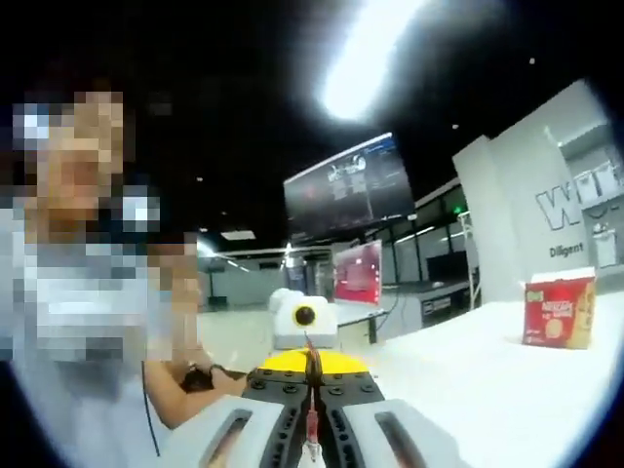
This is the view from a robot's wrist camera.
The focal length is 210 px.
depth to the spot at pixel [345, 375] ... 0.08 m
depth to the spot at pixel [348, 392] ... 0.07 m
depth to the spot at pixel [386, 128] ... 2.02 m
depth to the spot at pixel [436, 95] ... 1.38 m
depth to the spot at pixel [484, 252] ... 2.04 m
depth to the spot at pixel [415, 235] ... 4.19 m
